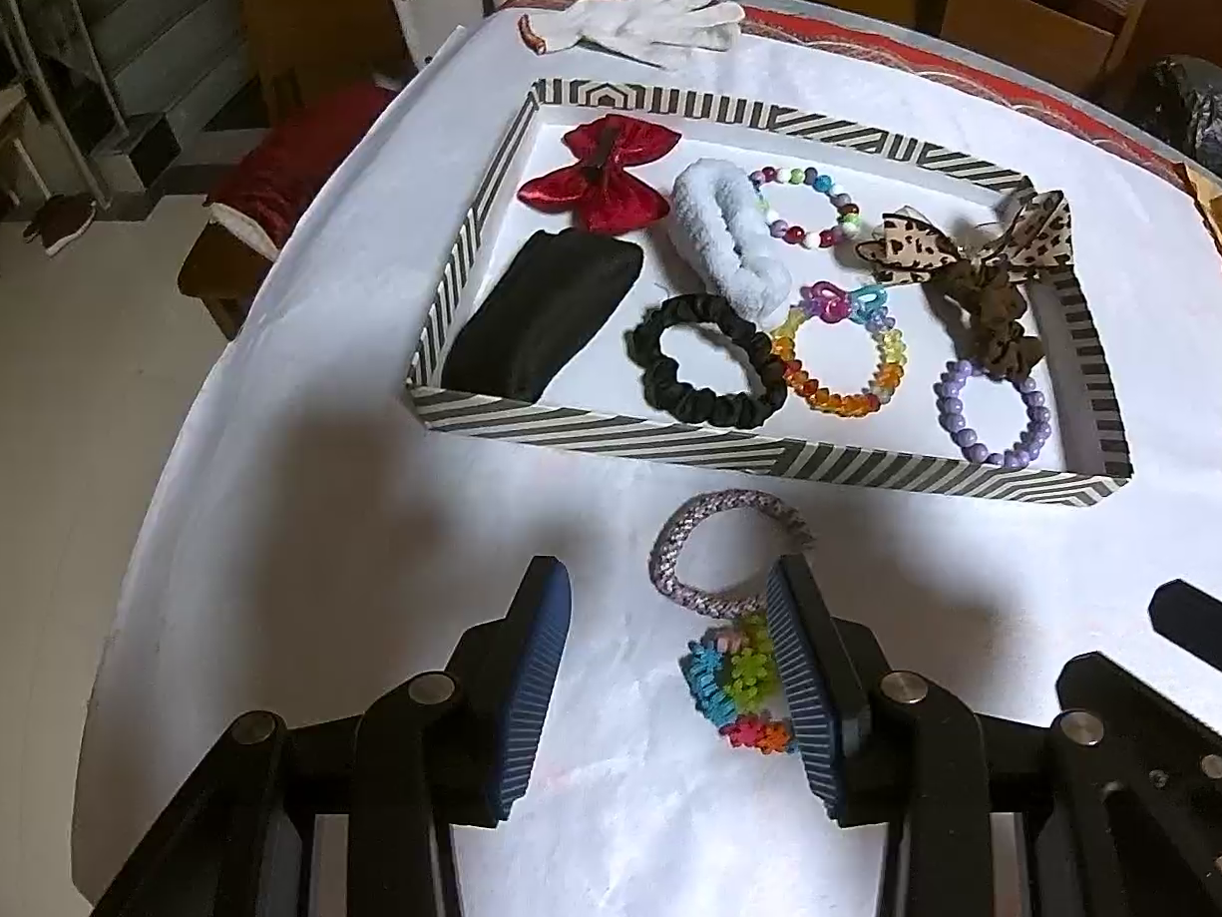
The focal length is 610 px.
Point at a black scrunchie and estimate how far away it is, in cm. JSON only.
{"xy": [672, 395], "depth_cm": 25.7}
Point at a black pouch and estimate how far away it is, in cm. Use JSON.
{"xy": [562, 286], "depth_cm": 25.7}
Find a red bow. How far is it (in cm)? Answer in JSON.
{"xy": [607, 197], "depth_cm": 29.8}
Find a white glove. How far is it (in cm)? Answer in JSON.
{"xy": [656, 26], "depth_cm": 43.5}
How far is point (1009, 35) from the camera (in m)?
0.75
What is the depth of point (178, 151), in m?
1.40
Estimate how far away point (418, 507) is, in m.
0.23
